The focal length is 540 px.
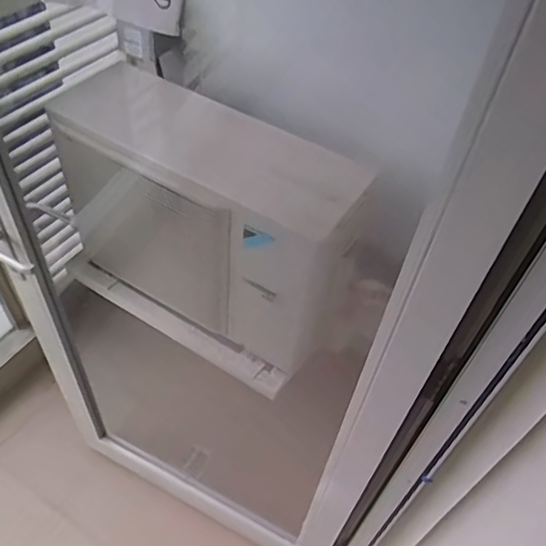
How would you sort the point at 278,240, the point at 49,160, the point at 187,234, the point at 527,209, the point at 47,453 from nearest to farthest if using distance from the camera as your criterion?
the point at 527,209
the point at 278,240
the point at 187,234
the point at 49,160
the point at 47,453

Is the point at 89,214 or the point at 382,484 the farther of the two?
the point at 89,214

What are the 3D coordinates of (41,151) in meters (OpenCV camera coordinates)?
(-0.665, -0.349, 1.561)

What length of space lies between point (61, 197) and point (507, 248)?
1338 mm

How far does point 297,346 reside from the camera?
4.749 feet

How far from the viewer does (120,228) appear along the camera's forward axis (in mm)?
1534

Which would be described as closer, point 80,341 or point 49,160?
point 49,160

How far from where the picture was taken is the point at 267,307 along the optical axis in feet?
4.626

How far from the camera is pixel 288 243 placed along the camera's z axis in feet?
3.957

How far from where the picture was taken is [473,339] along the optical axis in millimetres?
739

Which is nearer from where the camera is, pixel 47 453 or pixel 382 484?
pixel 382 484

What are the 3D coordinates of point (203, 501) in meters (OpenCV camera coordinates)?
(-0.199, 0.658, 1.564)

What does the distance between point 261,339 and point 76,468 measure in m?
0.756

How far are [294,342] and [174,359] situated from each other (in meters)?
0.592

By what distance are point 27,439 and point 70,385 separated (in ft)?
1.623

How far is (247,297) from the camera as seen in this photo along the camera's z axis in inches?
56.44

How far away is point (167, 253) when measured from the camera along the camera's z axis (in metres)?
1.500

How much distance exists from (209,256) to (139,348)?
616 millimetres

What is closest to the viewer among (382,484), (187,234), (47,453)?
(382,484)

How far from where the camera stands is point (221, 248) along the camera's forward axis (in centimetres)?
135.9

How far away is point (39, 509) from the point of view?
1.661 meters

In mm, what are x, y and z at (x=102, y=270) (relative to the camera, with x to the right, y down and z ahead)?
(-556, -8, 1773)

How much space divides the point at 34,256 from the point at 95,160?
1.418 feet
